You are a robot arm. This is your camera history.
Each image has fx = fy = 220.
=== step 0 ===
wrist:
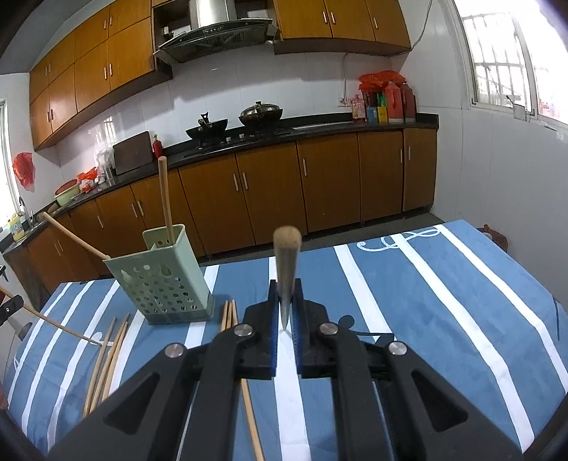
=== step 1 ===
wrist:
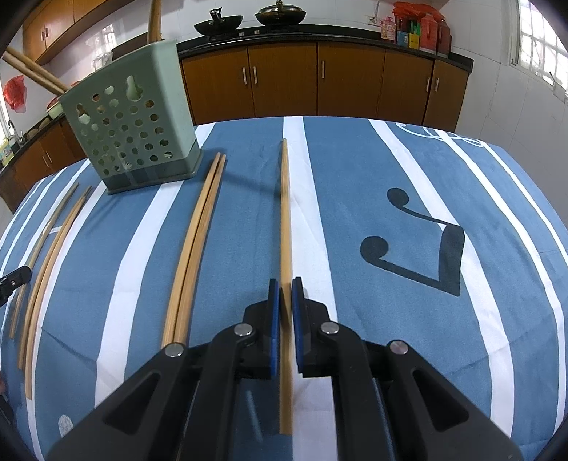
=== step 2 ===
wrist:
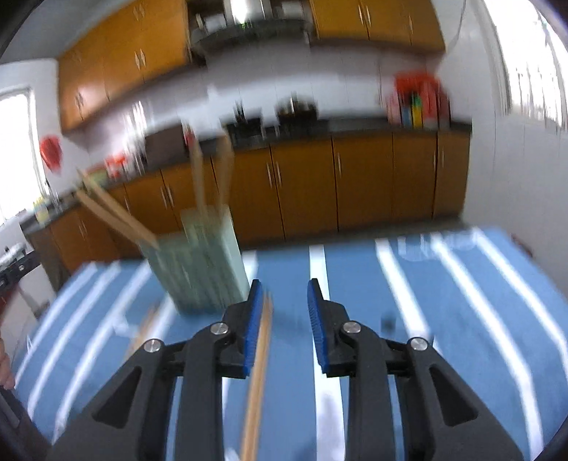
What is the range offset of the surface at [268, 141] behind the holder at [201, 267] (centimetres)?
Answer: about 98 cm
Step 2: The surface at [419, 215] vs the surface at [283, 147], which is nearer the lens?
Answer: the surface at [283, 147]
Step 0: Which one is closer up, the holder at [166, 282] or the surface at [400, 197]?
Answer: the holder at [166, 282]
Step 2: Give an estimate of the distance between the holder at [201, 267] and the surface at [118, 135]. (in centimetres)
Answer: about 233 cm
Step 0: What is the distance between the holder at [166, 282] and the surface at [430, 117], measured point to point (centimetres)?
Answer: about 198 cm
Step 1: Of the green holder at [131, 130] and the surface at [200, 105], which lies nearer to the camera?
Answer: the green holder at [131, 130]
